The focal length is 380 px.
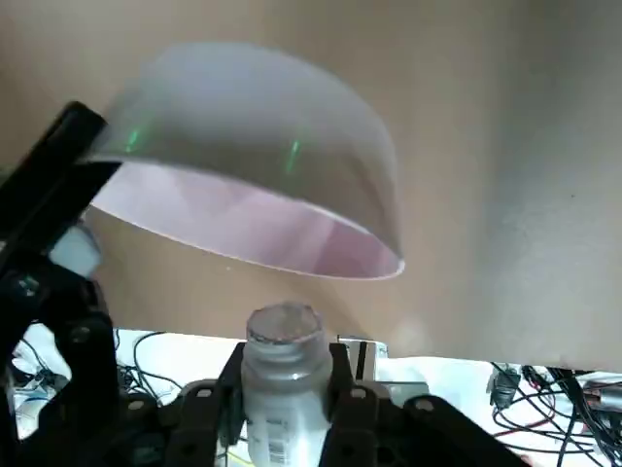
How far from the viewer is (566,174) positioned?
37.4cm

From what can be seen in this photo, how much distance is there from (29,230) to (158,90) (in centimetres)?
4.7

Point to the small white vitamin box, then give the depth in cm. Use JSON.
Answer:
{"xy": [283, 390], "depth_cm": 12.1}

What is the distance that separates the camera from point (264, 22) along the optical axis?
34.1 cm

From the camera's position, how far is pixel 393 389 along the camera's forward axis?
0.67m

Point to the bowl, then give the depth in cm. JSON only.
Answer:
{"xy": [254, 165], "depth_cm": 9.4}

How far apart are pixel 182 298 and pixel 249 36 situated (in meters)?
0.43

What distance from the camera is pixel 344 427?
0.09 metres

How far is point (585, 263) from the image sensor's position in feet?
1.42

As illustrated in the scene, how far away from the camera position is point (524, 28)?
30.6cm

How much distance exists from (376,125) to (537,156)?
28.7cm

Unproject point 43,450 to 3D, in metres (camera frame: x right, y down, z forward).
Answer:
(-0.061, 0.048, 0.085)

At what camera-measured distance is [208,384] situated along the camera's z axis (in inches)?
4.46

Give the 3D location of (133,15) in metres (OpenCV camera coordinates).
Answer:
(-0.173, -0.217, 0.362)

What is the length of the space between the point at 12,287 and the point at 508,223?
444 millimetres

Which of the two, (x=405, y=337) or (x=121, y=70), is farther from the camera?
(x=405, y=337)

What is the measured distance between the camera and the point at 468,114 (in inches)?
14.04

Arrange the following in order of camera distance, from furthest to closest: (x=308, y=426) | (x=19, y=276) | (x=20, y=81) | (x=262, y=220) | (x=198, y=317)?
1. (x=198, y=317)
2. (x=20, y=81)
3. (x=262, y=220)
4. (x=308, y=426)
5. (x=19, y=276)

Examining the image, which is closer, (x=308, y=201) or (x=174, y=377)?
(x=308, y=201)
